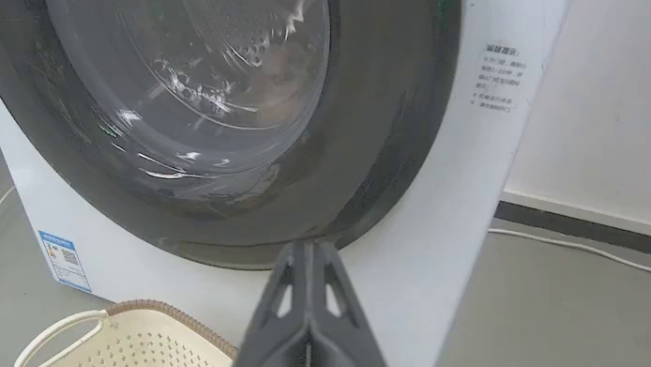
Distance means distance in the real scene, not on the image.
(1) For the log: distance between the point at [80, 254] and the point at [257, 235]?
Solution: It's about 370 millimeters.
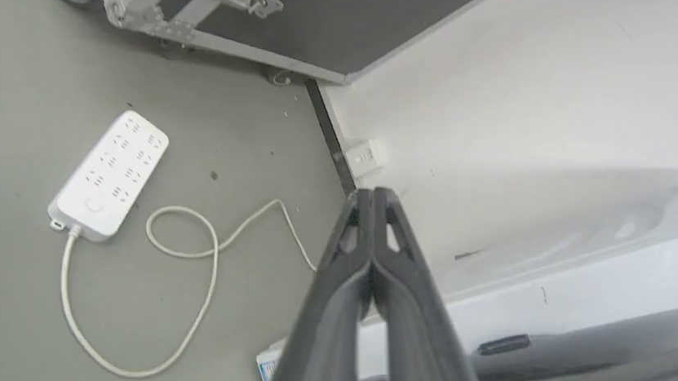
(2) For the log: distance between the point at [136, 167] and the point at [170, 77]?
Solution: It's about 273 millimeters.
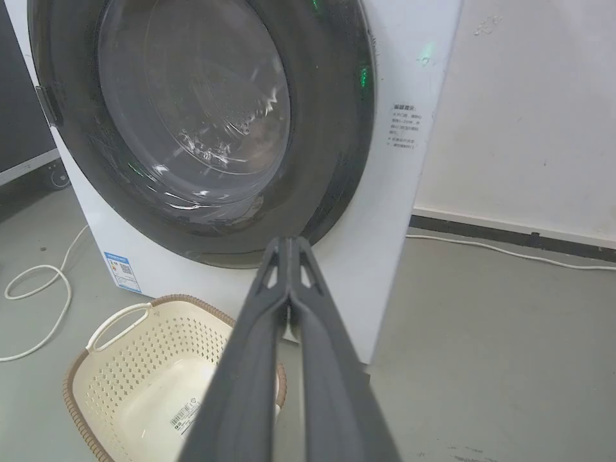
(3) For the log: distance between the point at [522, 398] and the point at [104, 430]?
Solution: It's about 710 millimeters.
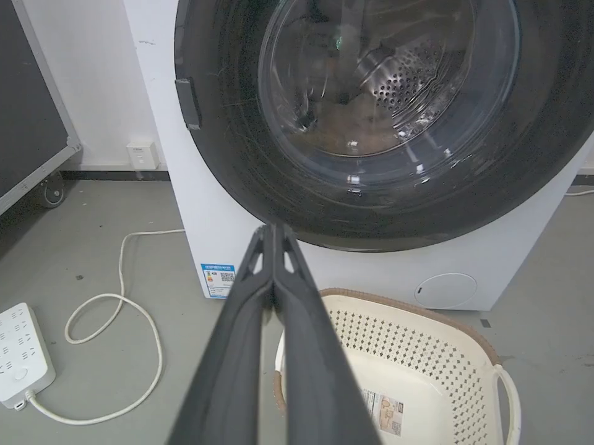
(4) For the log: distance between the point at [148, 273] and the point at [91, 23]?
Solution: It's about 751 millimeters.
